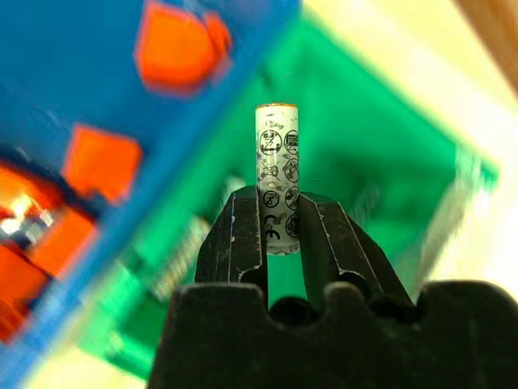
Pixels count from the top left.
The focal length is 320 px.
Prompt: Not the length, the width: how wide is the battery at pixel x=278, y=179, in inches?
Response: 0.5 in

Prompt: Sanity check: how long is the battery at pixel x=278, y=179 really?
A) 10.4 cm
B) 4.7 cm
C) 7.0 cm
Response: B)

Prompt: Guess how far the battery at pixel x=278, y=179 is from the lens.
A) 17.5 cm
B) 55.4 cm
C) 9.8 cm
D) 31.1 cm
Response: C)

